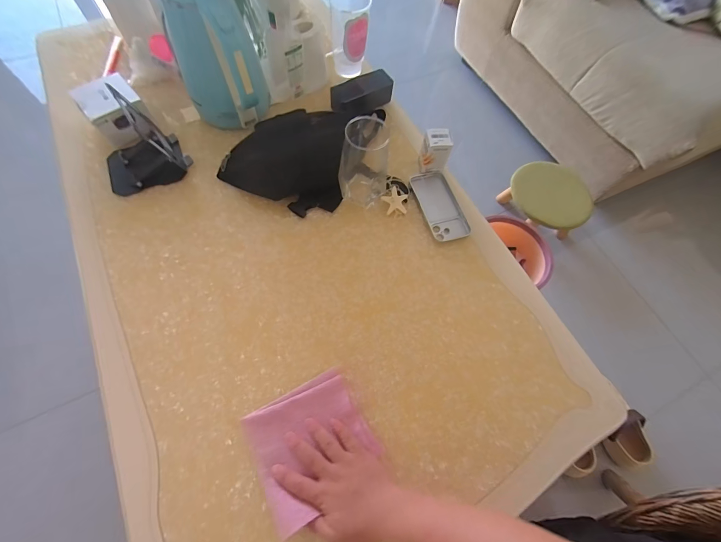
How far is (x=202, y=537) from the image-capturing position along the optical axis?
1.298 feet

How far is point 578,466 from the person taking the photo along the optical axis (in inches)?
31.39

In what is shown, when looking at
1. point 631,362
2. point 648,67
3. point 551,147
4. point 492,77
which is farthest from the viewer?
point 492,77

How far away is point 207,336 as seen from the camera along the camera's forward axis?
504mm

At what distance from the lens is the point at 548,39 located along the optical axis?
1.19 meters

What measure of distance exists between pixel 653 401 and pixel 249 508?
4.372 ft

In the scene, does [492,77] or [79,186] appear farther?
[492,77]

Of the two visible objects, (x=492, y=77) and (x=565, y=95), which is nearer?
(x=565, y=95)

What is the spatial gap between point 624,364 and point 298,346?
3.963 ft

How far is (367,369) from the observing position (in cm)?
48.8

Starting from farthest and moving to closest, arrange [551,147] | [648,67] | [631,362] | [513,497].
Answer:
[551,147] > [631,362] > [648,67] > [513,497]

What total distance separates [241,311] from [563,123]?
135.5cm

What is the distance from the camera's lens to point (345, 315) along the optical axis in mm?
522

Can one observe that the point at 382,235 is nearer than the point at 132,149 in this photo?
Yes

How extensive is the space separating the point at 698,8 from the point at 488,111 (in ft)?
2.43

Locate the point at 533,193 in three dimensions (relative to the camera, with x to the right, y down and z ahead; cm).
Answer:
(57.1, -25.5, 105.6)

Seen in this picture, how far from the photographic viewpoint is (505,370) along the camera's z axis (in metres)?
0.49

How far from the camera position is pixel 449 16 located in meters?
2.17

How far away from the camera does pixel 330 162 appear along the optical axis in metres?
0.60

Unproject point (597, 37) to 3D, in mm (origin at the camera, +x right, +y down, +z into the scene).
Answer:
(769, -756, 1041)

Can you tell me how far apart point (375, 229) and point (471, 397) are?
32.4cm

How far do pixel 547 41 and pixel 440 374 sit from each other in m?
1.36

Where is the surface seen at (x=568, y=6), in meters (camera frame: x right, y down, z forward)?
(0.712, -0.903, 1.099)
